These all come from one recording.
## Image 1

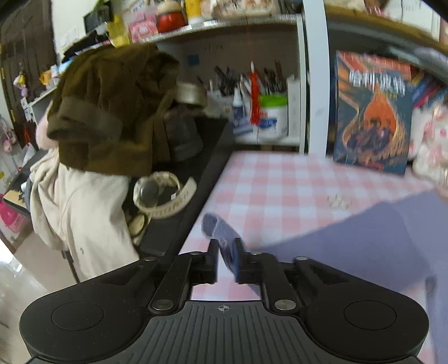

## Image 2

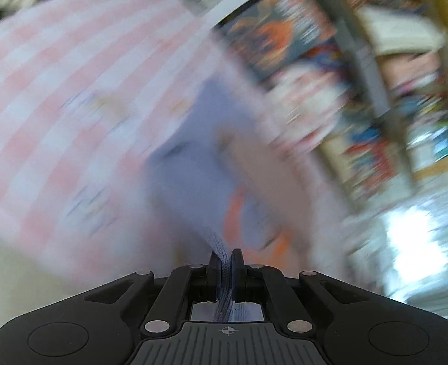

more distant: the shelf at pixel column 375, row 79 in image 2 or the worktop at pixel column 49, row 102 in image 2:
the shelf
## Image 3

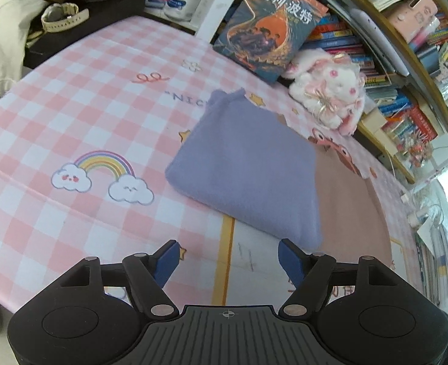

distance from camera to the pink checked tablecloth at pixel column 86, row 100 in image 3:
23.2 cm
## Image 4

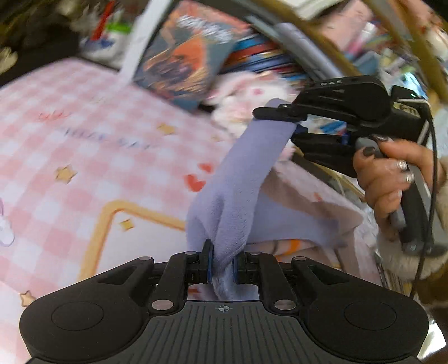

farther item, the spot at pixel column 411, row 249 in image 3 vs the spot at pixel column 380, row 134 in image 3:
the spot at pixel column 380, row 134 in image 3
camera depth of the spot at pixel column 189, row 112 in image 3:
30.4 cm
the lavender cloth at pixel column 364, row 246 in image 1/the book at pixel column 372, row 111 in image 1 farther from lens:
the book
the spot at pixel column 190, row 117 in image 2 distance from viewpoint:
32.5 cm
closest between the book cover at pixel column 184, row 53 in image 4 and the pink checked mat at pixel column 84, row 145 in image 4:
the pink checked mat
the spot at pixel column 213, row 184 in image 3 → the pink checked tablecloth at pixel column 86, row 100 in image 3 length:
19.2 cm
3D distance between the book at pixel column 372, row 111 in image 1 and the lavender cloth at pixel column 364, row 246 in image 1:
26.7 cm
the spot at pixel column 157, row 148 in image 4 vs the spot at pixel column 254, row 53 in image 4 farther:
the spot at pixel column 254, row 53 in image 4
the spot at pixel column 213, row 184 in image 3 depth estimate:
24.3 cm
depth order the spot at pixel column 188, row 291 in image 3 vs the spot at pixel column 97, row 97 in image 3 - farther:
the spot at pixel column 97, row 97 in image 3
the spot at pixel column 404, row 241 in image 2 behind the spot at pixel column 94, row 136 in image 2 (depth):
128.9 cm
